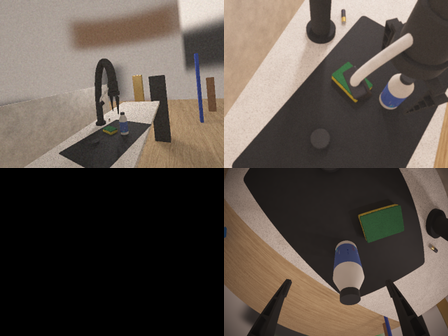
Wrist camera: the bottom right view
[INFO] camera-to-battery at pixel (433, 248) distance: 22.0 cm.
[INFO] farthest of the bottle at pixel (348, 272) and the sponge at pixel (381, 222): The sponge.
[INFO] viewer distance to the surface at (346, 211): 20.6 cm.
